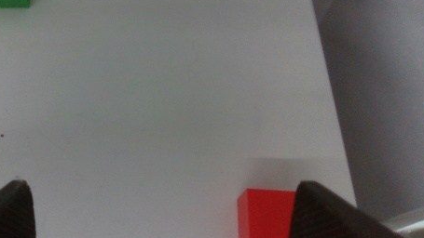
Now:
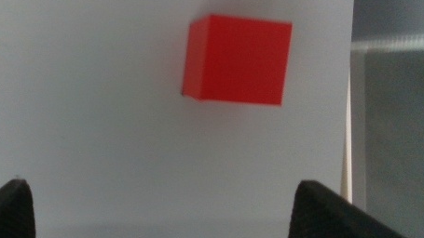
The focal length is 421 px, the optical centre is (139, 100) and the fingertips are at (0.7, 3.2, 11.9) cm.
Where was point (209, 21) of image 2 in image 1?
[247, 193]
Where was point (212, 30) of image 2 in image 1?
[250, 198]
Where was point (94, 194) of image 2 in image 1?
out of view
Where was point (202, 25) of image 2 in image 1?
[243, 197]
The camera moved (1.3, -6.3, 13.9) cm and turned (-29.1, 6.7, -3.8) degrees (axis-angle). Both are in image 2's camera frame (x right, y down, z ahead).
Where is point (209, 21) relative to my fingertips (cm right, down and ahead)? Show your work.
In image 1: (247, 193)
Lens distortion: small
Corrected for the turn = (247, 193) rotated by (29.1, -6.7, 3.8) degrees = (197, -20)
Disparity in y = -20 − 21 = -41 px
Pixels from centre = -20 − 100 = -120 px
Depth = (focal length × move down − pixels from centre × move ahead) ÷ disparity = (421 × (-6.3) − (-120) × 13.9) ÷ (-41) = (-2652.3 − (-1668)) ÷ (-41) = -984.3 ÷ (-41) = 24.0 cm
Right of the camera = (x − centre x) × depth ÷ focal length = (209 − 139) × 24.0 ÷ 421 = 4.0 cm
Down from the camera = (y − centre y) × depth ÷ focal length = (21 − 100) × 24.0 ÷ 421 = -4.5 cm
Offset = (right, down, depth) − fingertips = (4.0, -4.5, 24.0) − (0.7, 3.2, 11.9) = (3.3, -7.7, 12.1) cm
Between the fingers? no
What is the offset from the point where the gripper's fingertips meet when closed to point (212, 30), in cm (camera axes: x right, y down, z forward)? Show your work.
In image 1: (250, 198)
Lens distortion: small
Corrected for the turn = (250, 198) rotated by (29.1, -6.7, 3.8) degrees = (199, -15)
Disparity in y = -15 − 30 = -45 px
Pixels from centre = -15 − 100 = -115 px
Depth = (focal length × move down − pixels from centre × move ahead) ÷ disparity = (421 × (-6.3) − (-115) × 13.9) ÷ (-45) = (-2652.3 − (-1598.5)) ÷ (-45) = -1053.8 ÷ (-45) = 23.4 cm
Right of the camera = (x − centre x) × depth ÷ focal length = (212 − 139) × 23.4 ÷ 421 = 4.1 cm
Down from the camera = (y − centre y) × depth ÷ focal length = (30 − 100) × 23.4 ÷ 421 = -3.9 cm
Offset = (right, down, depth) − fingertips = (4.1, -3.9, 23.4) − (0.7, 3.2, 11.9) = (3.4, -7.1, 11.5) cm
Between the fingers? no
